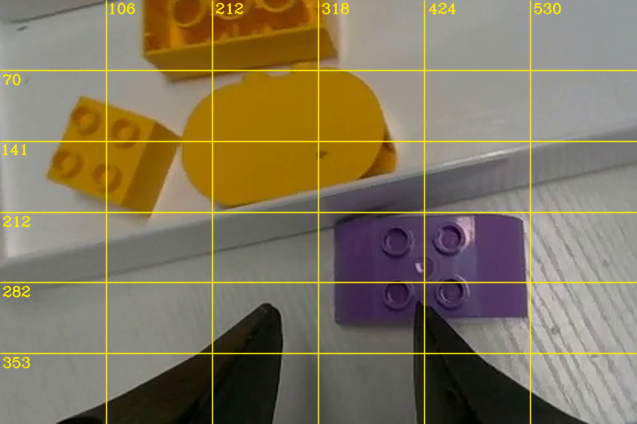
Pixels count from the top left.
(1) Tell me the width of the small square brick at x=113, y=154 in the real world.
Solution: roughly 36 mm
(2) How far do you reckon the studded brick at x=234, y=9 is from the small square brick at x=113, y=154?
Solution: roughly 65 mm
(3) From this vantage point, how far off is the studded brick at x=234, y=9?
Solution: roughly 206 mm
